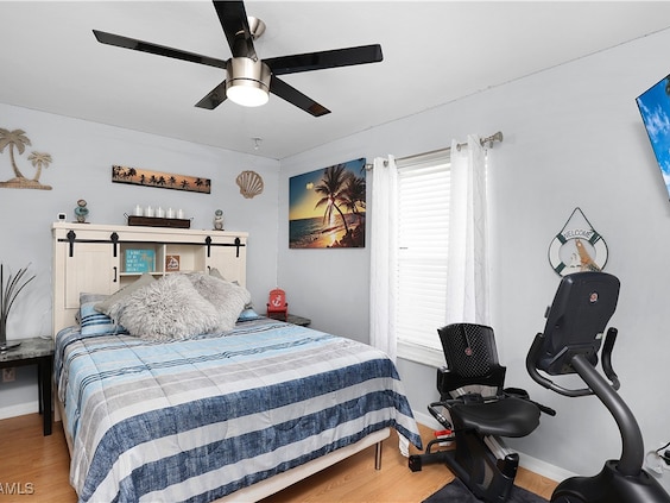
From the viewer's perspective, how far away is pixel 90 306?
2835 millimetres

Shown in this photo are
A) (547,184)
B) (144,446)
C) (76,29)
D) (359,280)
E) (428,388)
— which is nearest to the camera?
(144,446)

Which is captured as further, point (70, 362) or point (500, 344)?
point (500, 344)

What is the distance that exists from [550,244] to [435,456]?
157 cm

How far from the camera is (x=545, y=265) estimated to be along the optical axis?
7.80ft

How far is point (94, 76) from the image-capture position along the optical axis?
2.49 metres

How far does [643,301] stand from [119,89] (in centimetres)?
365

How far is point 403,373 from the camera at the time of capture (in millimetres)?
3174

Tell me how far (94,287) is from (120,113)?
4.97ft

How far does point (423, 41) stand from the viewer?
2.07 meters

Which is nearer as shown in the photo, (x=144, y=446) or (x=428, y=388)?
(x=144, y=446)

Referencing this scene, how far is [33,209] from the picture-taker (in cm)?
309

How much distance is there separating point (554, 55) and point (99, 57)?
278cm

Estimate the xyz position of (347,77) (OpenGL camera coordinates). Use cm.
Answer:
(8, 118, -250)

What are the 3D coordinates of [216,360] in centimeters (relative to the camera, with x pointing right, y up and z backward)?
(-68, -63, -210)

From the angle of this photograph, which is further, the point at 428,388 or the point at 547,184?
the point at 428,388

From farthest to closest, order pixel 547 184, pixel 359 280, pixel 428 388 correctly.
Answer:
1. pixel 359 280
2. pixel 428 388
3. pixel 547 184

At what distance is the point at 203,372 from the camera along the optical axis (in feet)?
6.17

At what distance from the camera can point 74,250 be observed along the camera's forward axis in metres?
3.04

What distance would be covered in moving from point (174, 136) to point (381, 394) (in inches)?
127

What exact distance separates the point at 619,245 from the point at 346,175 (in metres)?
2.32

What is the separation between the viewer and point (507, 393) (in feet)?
7.71

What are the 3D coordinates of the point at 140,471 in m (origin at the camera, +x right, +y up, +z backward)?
(-0.75, -0.85, -1.41)
